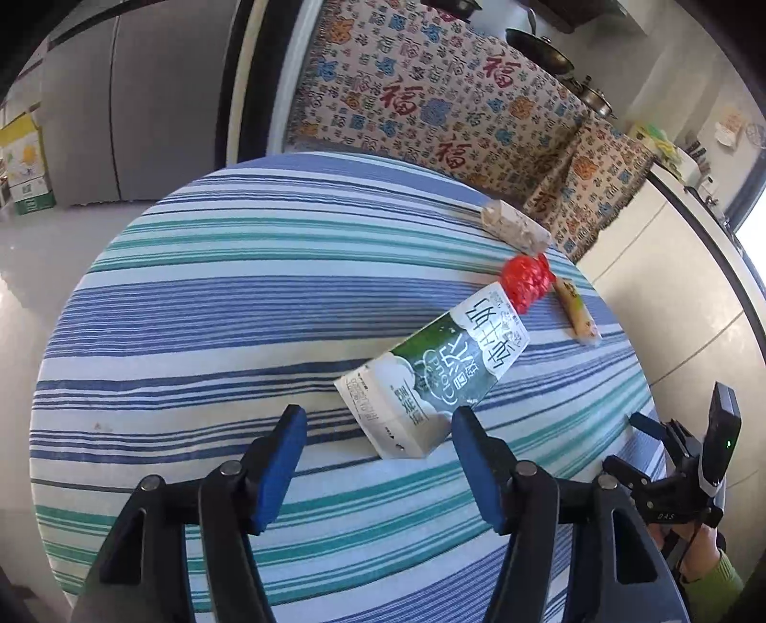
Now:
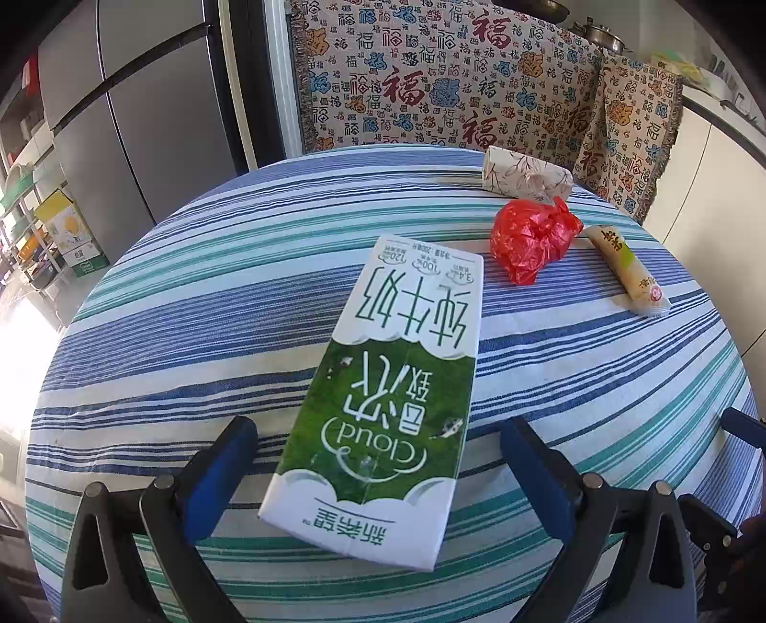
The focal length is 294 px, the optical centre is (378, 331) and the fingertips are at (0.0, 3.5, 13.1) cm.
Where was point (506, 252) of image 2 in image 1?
[516, 292]
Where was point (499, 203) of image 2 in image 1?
[496, 247]
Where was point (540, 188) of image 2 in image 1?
[527, 241]
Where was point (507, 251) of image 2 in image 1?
[517, 291]
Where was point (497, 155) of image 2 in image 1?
[505, 210]
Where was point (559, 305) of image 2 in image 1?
[537, 330]
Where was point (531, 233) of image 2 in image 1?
[532, 282]
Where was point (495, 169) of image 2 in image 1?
[501, 221]
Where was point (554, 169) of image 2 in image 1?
[541, 231]
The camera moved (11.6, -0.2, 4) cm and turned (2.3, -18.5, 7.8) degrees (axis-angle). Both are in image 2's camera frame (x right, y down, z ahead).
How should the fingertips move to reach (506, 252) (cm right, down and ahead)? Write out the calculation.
In image 1: (516, 292)
Lens distortion: small
Without the rotation = (516, 292) rotated by (-2.3, 18.5, -7.8) degrees = (648, 266)
Shift in x = 648 - 506 = 142 px
Pixels from centre = 648 - 378 = 270 px
Depth = (focal length × move right - pixels from centre × move ahead) / shift = (294 × 11.6 - 270 × 4) / 142 = (3410.4 - 1080) / 142 = 2330.4 / 142 = 16.4 cm
Right of the camera ≈ 7.9 cm
Down from the camera ≈ -4.8 cm
Offset = (right, down, depth) - fingertips = (7.9, -4.8, 16.4) - (0.0, 3.5, 13.1) = (7.9, -8.3, 3.3) cm
Between the fingers? no
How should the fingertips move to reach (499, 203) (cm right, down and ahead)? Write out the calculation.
In image 1: (496, 247)
Lens distortion: significant, but it mostly cancels in the depth
Without the rotation = (496, 247) rotated by (-2.3, 18.5, -7.8) degrees = (609, 218)
Shift in x = 609 - 499 = 110 px
Pixels from centre = 609 - 378 = 231 px
Depth = (focal length × move right - pixels from centre × move ahead) / shift = (294 × 11.6 - 231 × 4) / 110 = (3410.4 - 924) / 110 = 2486.4 / 110 = 22.6 cm
Right of the camera ≈ 10.7 cm
Down from the camera ≈ -11.2 cm
Offset = (right, down, depth) - fingertips = (10.7, -11.2, 22.6) - (0.0, 3.5, 13.1) = (10.7, -14.7, 9.5) cm
Between the fingers? no
